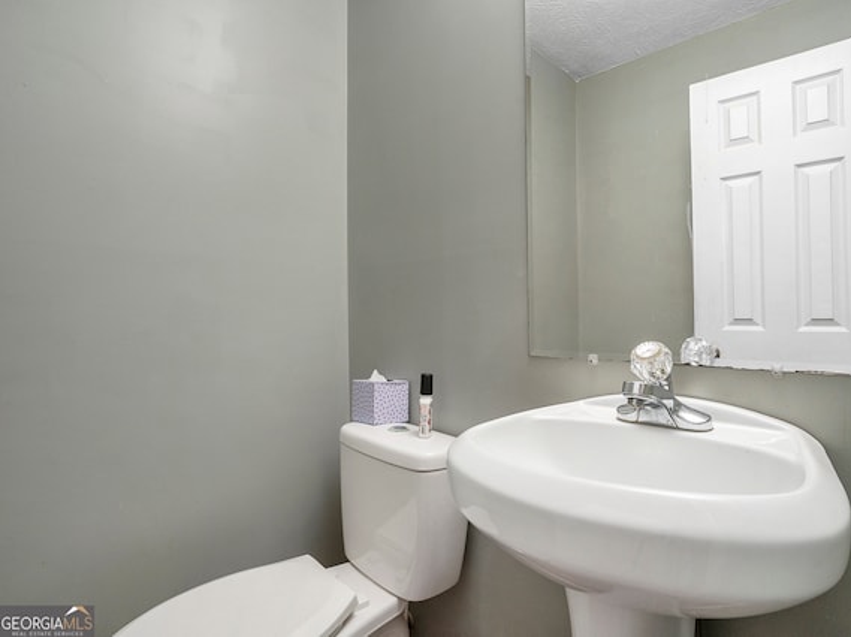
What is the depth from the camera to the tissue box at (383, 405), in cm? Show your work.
Edge pixels: (350, 402), (409, 402)
Real size across the line of sight ≈ 16.1 cm
Size in the image = 409 - 350 = 59 px
Focal length ≈ 460 px
Distance = focal length * real size / size in the image = 460 * 16.1 / 59 = 125.5 cm
